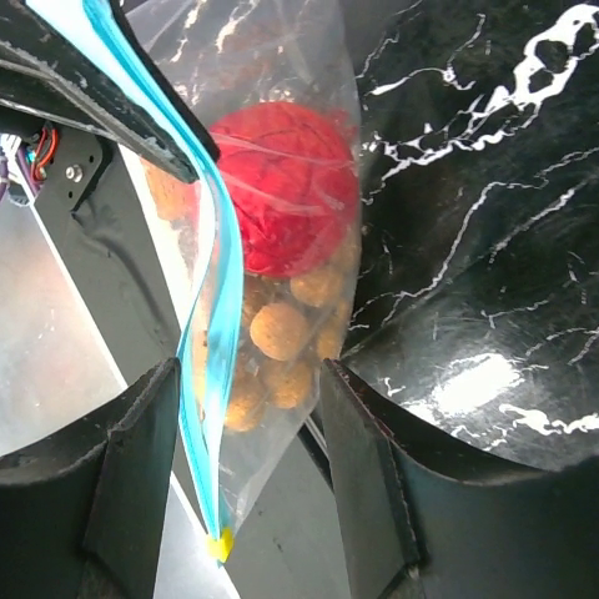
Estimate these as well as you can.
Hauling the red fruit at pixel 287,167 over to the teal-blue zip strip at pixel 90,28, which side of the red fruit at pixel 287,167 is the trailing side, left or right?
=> Right
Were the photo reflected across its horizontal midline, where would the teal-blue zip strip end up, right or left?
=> Left
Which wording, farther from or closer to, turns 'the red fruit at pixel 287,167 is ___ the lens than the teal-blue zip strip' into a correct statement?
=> Farther from
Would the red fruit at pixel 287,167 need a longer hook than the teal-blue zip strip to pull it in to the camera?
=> Yes
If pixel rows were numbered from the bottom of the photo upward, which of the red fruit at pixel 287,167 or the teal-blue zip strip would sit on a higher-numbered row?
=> The teal-blue zip strip
